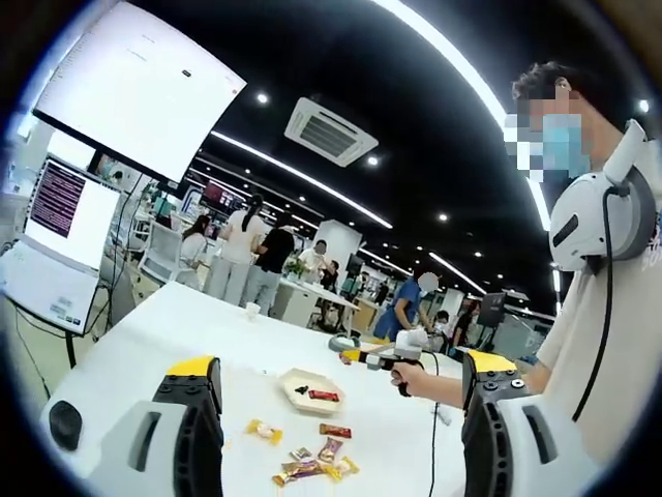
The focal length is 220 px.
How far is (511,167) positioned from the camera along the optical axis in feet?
5.484

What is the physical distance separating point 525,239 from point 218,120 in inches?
164.45

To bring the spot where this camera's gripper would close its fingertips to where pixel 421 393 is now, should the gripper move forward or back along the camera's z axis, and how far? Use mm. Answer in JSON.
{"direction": "forward", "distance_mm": 266}

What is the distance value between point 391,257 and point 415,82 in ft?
15.202

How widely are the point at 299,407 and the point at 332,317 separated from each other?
14.490ft

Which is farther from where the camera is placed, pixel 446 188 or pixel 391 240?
pixel 391 240

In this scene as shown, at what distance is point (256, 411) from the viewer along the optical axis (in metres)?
0.392

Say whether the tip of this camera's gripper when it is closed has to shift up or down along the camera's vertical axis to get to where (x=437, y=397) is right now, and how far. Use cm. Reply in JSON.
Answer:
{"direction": "down", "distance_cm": 25.5}

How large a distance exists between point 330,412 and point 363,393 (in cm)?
26.1

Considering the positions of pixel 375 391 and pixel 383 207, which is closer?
pixel 375 391

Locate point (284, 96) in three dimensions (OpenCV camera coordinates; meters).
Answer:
(-0.632, -1.897, 2.063)

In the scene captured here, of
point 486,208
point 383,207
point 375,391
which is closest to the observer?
point 375,391

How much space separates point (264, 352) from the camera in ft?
2.391

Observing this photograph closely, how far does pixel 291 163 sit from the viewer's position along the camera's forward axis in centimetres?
388.5

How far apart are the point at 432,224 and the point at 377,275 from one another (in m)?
2.234

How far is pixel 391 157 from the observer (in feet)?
8.736

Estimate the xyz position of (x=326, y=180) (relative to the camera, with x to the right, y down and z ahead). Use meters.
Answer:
(-0.225, -1.473, 4.142)

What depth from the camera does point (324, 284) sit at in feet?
15.586

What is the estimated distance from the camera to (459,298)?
5.015 m

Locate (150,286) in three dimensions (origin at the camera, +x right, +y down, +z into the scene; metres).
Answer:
(-2.491, 0.408, 2.097)

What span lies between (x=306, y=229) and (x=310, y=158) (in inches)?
112.78

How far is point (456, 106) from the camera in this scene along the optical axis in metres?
1.392

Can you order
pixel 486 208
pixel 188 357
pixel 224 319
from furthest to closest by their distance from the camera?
pixel 486 208, pixel 224 319, pixel 188 357

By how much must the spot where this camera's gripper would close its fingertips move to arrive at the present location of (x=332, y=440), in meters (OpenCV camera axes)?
(-0.009, 0.374, 0.246)

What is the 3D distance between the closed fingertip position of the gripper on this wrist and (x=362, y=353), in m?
0.399

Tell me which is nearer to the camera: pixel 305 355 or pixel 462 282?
pixel 305 355

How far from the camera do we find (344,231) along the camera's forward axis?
6.107 metres
